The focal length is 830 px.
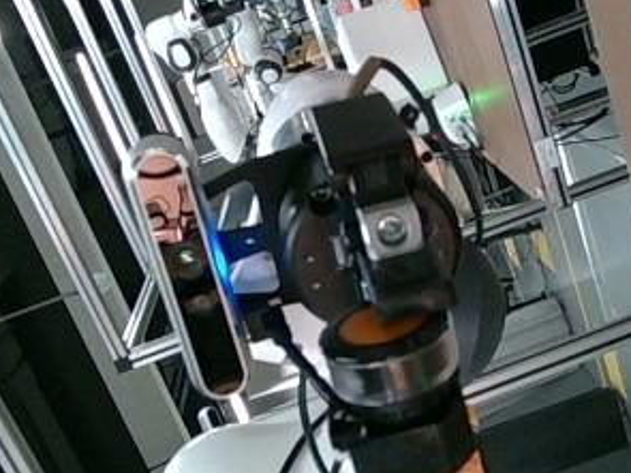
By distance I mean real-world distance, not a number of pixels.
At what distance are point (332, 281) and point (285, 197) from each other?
44 millimetres

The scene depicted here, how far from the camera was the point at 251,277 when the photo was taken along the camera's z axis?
1.250 ft

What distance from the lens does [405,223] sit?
0.327 meters

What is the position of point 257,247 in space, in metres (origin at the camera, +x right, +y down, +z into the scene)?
(-0.025, 0.005, 0.380)

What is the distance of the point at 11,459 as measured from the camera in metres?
1.489

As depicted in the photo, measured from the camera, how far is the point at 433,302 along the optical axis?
338mm

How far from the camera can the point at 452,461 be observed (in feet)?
1.225

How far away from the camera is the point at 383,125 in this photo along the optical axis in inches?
13.11

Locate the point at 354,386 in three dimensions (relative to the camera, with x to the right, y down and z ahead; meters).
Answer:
(0.017, 0.062, 0.349)

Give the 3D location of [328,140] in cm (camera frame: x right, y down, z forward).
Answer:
(0.6, -3.8, 32.9)

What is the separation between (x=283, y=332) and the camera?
1.303 ft

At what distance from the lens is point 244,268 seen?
0.380m

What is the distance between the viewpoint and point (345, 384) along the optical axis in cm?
35.2
